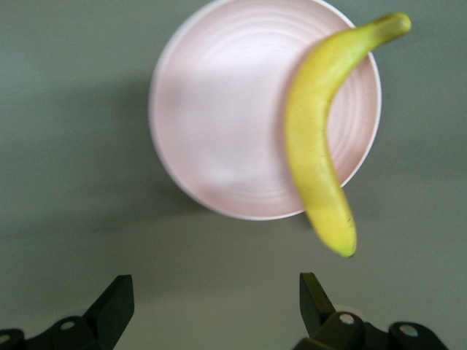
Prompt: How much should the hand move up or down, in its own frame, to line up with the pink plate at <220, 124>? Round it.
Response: 10 cm up

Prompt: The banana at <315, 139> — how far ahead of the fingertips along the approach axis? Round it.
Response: Approximately 8 cm

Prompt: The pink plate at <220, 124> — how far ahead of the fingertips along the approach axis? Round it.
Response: Approximately 11 cm

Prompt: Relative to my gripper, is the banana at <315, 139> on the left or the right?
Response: Right

